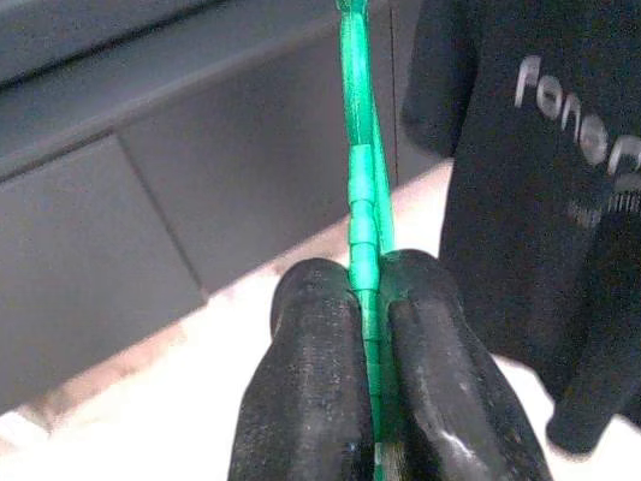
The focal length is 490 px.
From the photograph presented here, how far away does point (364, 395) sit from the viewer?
6.1 centimetres

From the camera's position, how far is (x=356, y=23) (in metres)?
0.11

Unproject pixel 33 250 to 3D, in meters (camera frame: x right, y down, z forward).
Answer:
(-0.326, 0.012, 0.558)

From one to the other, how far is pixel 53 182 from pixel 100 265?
13.5 centimetres

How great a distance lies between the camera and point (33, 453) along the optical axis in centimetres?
88.5

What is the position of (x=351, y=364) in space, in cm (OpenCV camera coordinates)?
(0.4, 1.6, 6.4)

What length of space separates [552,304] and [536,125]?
0.592 feet

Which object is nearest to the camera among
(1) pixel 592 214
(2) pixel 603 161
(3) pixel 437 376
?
(3) pixel 437 376

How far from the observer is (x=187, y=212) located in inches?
25.65

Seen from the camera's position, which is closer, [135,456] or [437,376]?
[437,376]

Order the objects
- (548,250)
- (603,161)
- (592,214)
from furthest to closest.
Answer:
(548,250)
(592,214)
(603,161)

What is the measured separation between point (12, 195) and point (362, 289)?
21.15 inches

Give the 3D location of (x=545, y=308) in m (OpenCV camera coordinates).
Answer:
(0.218, 0.066, 0.470)

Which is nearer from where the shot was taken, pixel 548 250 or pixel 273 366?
pixel 273 366

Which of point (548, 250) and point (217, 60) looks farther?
point (217, 60)

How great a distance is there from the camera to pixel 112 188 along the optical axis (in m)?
0.57

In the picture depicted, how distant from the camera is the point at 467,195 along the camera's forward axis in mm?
471

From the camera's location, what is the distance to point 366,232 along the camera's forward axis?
9.7 cm

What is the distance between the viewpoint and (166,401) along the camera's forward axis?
0.92 meters

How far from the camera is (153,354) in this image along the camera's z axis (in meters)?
0.98

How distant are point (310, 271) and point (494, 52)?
350 millimetres

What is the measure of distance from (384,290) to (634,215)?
351mm

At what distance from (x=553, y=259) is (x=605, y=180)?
9.9 centimetres
